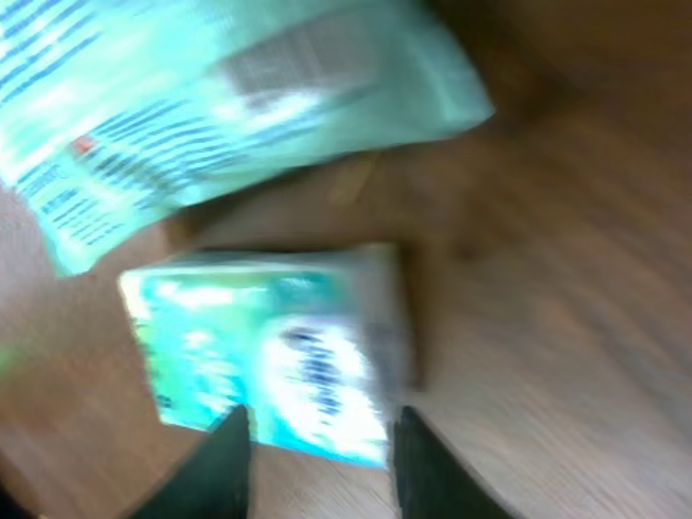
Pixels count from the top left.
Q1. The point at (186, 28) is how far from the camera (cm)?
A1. 8.5 centimeters or so.

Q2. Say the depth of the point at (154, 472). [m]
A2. Its depth is about 0.201 meters.

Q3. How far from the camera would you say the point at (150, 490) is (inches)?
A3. About 8.2 inches.

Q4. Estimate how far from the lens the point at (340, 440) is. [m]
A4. Maybe 0.115 meters.

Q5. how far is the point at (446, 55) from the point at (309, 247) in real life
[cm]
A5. Estimated: 6.4 centimeters.

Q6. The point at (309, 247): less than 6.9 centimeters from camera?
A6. no

